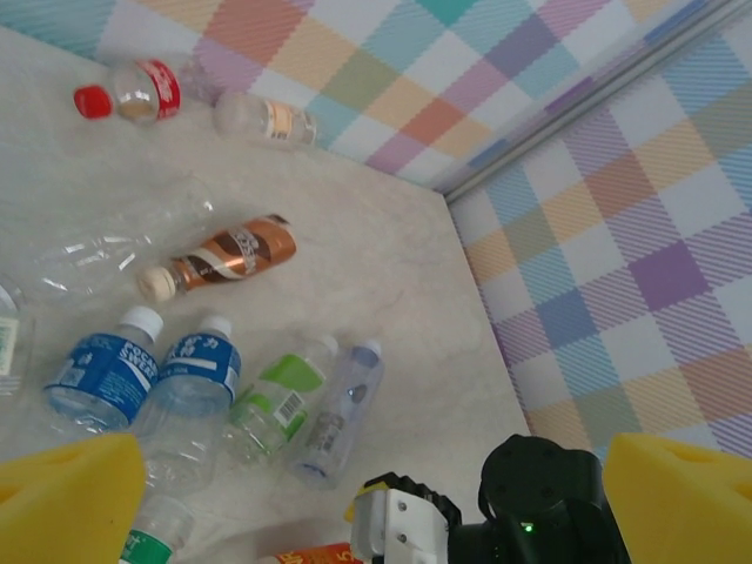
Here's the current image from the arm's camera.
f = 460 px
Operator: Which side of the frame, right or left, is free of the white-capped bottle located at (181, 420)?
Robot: right
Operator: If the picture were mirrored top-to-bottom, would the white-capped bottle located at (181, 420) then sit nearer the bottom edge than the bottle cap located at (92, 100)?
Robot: no
